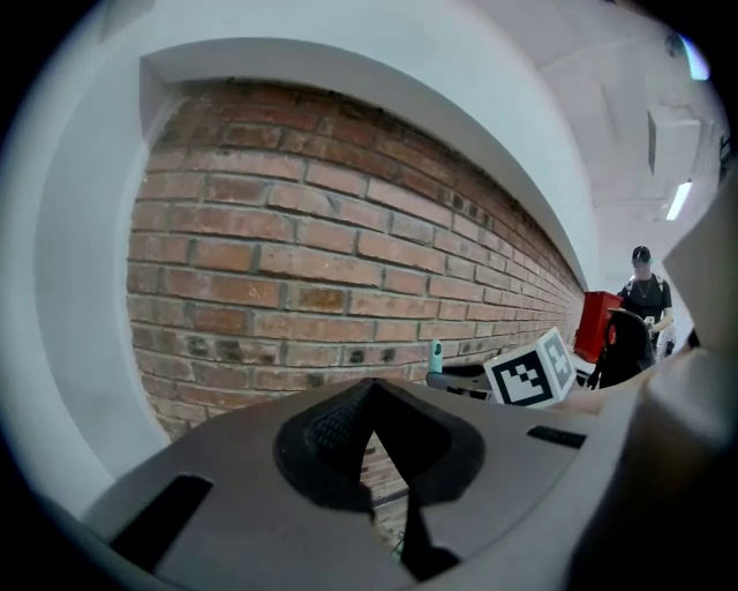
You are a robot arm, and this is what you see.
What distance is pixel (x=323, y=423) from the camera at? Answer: ~6.3 centimetres.
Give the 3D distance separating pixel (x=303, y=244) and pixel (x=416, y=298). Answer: ~27.0 centimetres.
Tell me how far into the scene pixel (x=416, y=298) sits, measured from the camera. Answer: ~40.0 centimetres.
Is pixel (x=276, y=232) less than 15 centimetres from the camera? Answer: No.
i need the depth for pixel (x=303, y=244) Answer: ~29.4 centimetres.
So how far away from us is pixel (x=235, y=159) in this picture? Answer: ~22.0 centimetres.
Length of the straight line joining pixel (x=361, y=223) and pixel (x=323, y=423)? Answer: ~32.7 centimetres.
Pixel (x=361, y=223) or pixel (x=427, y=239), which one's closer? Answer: Pixel (x=361, y=223).
